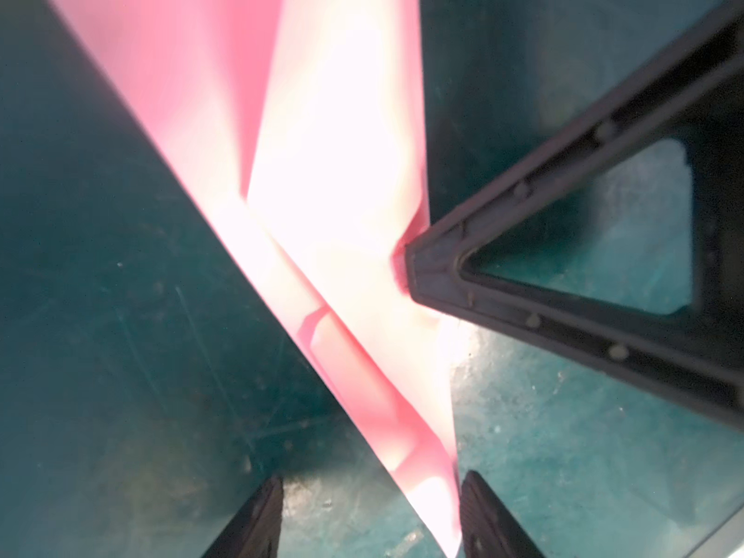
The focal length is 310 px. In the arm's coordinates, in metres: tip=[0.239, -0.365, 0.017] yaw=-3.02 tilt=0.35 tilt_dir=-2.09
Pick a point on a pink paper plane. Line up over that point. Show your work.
Pink paper plane: pixel (339, 193)
Where the gripper would land: (363, 454)
Offset right in the picture: about -0.007 m
Offset up in the picture: about 0.076 m
Picture right, in the arm's axes = (cos(yaw), sin(yaw)) = (cos(-3.02), sin(-3.02)) = (-0.993, -0.121)
Picture up, in the arm's axes = (-sin(yaw), cos(yaw)) = (0.121, -0.993)
Move = offset right * picture right + offset up * picture up = -0.007 * (-0.993, -0.121) + 0.076 * (0.121, -0.993) = (0.016, -0.075) m
Goal = tip + move = (0.239, -0.365) + (0.016, -0.075) = (0.255, -0.440) m
Distance to move = sqrt(0.016^2 + (-0.075)^2) = 0.077 m
Lined up before the move (within 0.02 m)? 0.077 >= 0.02, so no
